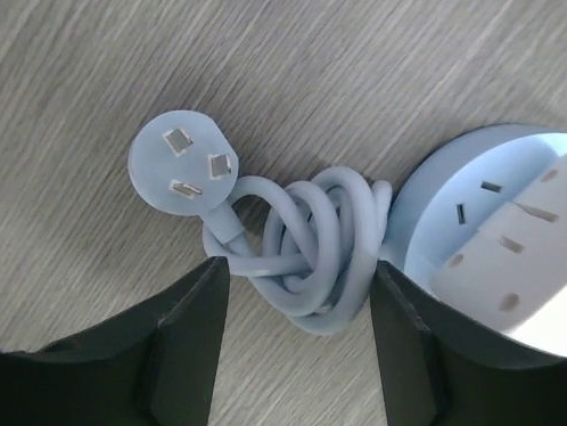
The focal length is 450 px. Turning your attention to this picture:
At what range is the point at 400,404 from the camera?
103mm

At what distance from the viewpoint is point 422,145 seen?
0.17m

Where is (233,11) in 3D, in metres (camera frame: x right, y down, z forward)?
(-0.018, -0.072, 0.162)

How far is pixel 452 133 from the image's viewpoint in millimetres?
174

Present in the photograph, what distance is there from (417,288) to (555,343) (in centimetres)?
3.5

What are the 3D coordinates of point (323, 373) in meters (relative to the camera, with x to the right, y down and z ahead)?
(0.019, 0.073, 0.202)

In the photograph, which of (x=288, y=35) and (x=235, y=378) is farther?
(x=235, y=378)

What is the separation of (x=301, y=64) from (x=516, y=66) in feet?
0.27

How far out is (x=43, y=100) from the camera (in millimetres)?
169

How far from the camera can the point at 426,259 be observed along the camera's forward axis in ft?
0.50

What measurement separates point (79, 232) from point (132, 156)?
0.178 ft

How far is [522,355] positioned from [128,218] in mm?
152

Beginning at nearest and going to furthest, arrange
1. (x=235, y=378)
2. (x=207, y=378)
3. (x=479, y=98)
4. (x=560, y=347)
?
(x=560, y=347), (x=207, y=378), (x=479, y=98), (x=235, y=378)

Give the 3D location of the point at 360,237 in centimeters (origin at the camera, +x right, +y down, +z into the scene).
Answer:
(2.5, 0.8, 14.1)

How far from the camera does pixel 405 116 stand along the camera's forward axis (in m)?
0.17

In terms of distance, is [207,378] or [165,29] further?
[165,29]

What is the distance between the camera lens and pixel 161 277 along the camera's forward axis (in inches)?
7.41

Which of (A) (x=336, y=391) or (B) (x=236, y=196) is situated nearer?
(B) (x=236, y=196)

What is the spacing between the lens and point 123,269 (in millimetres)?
187

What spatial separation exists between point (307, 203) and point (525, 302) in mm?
75

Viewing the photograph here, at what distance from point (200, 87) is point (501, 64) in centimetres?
11.5

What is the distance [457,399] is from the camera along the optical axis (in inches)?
2.53

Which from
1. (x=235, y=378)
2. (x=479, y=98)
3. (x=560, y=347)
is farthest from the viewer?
(x=235, y=378)
